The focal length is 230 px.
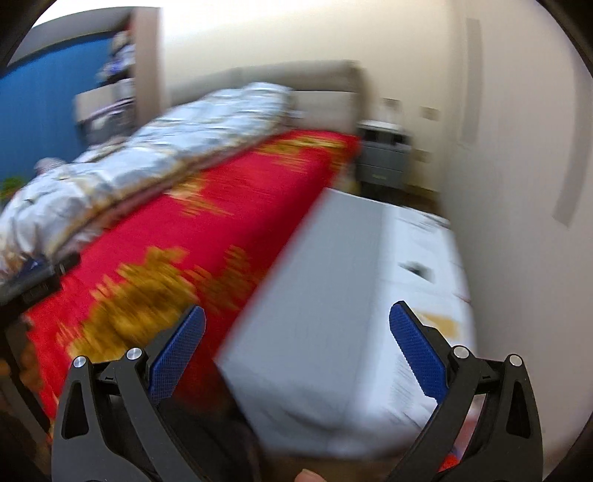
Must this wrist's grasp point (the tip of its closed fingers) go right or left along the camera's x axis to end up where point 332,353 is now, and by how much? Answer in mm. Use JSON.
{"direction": "right", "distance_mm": 62}

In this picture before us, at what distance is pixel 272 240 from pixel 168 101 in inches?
84.59

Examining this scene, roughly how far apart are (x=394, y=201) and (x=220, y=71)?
5.992ft

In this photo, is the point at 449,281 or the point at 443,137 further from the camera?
the point at 443,137

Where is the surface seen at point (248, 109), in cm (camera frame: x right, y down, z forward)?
(-26.7, -75.0, 109.7)

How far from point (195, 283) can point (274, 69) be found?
1551 millimetres

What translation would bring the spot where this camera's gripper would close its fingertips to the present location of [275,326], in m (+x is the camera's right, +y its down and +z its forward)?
(-0.040, 0.119, 0.283)

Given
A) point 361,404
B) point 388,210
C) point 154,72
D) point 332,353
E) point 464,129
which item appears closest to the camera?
point 361,404

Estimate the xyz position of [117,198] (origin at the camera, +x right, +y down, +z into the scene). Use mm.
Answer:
(-444, -112, 429)

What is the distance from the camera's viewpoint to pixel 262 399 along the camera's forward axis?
12.31 inches

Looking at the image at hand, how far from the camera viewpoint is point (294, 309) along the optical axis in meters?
0.44

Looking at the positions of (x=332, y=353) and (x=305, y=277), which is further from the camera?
(x=305, y=277)

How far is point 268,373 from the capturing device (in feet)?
1.09

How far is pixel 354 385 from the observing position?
1.020ft

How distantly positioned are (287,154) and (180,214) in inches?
21.89

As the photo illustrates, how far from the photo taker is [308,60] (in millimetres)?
1234

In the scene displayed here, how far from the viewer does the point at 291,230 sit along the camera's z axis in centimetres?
61.8

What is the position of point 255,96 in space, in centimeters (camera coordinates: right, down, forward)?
(-25.0, -90.7, 117.4)

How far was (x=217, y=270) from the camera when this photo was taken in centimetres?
38.3

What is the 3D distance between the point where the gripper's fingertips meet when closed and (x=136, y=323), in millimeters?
275

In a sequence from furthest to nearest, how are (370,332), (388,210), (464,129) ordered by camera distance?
(464,129) → (388,210) → (370,332)

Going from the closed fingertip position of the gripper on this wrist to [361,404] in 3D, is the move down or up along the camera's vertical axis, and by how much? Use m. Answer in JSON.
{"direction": "down", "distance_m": 0.217}

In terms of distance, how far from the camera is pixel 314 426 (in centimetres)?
29.6

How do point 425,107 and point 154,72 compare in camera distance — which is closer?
point 425,107

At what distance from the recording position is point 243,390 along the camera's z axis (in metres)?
0.32

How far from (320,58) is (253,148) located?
1046 mm

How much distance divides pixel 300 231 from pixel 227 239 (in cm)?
26.7
